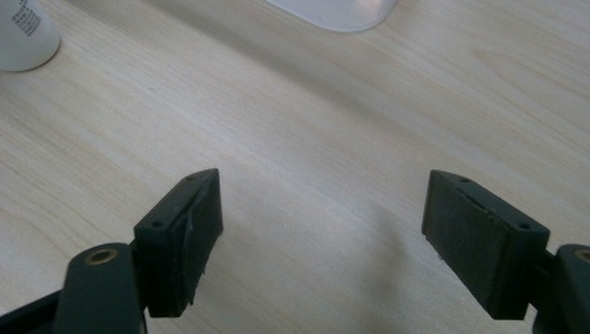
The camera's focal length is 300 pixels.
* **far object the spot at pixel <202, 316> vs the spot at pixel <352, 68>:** the spot at pixel <352, 68>
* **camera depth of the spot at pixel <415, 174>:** 12.7 cm
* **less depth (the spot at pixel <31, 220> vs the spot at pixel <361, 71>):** the spot at pixel <31, 220>
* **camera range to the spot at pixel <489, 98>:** 14.4 cm
